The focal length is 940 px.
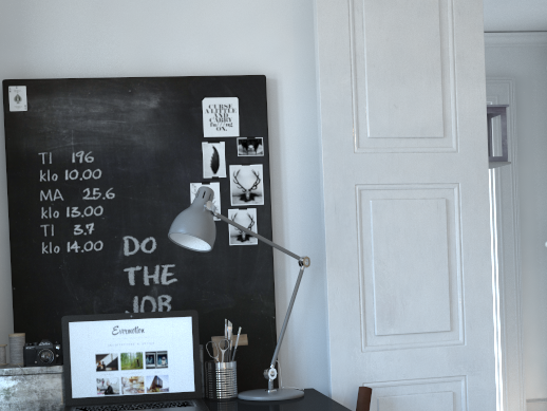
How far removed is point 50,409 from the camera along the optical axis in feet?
9.77

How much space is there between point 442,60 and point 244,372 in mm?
1367

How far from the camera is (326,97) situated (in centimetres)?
341

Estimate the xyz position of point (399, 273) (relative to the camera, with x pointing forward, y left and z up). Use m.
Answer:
(3.44, -0.46, -0.25)

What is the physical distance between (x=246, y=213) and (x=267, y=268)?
22 cm

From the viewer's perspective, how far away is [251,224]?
3.45 metres

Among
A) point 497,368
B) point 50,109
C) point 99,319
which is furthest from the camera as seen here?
point 497,368

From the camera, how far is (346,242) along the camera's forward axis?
3387mm

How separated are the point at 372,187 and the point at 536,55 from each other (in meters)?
4.01

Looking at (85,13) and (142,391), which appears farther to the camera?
(85,13)

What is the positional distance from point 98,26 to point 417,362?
170 centimetres

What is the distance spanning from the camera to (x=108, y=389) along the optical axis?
2998mm

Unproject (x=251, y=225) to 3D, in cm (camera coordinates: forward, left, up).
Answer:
(345, 8, -7)

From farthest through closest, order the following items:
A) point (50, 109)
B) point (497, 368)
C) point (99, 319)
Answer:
1. point (497, 368)
2. point (50, 109)
3. point (99, 319)

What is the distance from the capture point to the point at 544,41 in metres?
6.95

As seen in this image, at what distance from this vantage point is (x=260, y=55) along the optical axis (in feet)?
11.7

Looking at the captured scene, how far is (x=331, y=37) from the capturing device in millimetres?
3429

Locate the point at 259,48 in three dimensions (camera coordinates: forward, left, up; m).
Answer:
(3.56, 0.06, 0.58)

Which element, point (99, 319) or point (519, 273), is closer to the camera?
point (99, 319)

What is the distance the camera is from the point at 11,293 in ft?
11.0

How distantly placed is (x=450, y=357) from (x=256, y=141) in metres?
1.08

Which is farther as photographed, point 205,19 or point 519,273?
point 519,273

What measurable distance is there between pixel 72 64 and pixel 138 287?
0.85 m
